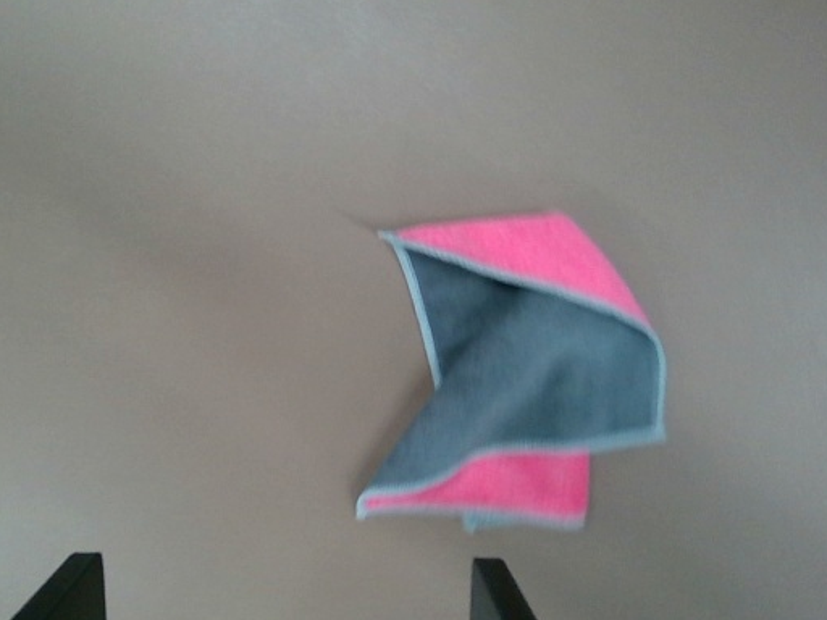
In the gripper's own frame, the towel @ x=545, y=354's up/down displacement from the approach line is 2.8 centimetres up.
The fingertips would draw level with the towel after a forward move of 21.3 centimetres.
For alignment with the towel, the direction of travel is right.
